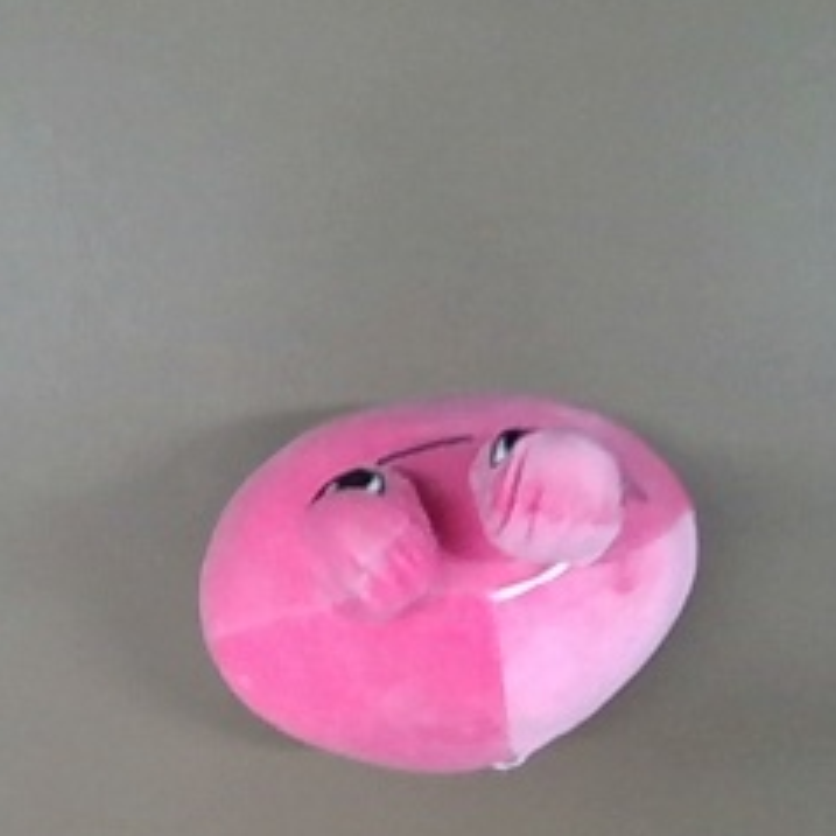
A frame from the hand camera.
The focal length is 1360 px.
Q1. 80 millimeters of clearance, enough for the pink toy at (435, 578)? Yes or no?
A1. No

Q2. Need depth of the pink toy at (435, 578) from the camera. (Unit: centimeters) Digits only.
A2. 45.4

